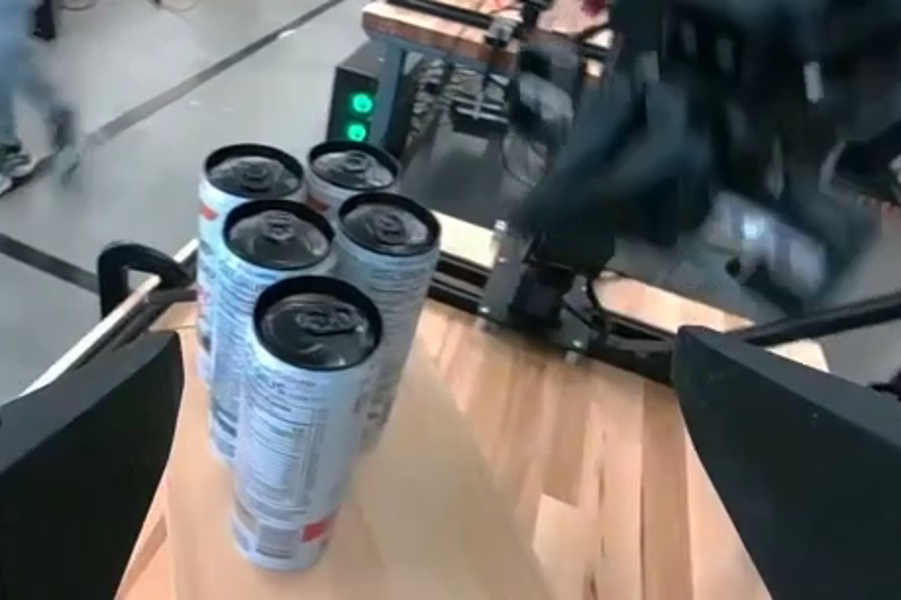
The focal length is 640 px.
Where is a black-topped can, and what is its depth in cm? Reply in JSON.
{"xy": [317, 326], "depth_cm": 25.4}
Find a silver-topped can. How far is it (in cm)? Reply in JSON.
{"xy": [352, 167], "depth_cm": 35.7}
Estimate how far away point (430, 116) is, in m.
2.85
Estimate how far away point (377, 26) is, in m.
1.67
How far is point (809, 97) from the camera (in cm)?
26.3
